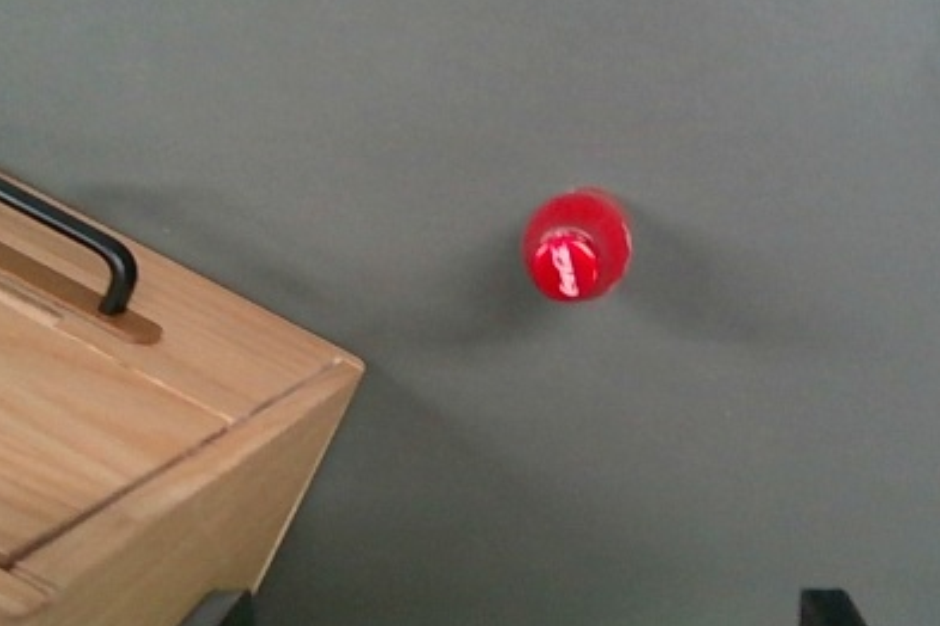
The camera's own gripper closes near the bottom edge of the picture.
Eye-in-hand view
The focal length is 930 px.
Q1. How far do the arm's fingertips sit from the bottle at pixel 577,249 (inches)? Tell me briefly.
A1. roughly 8.8in

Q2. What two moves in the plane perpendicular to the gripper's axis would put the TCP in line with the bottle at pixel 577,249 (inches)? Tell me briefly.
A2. It's 0.4in to the right and 1.7in up.

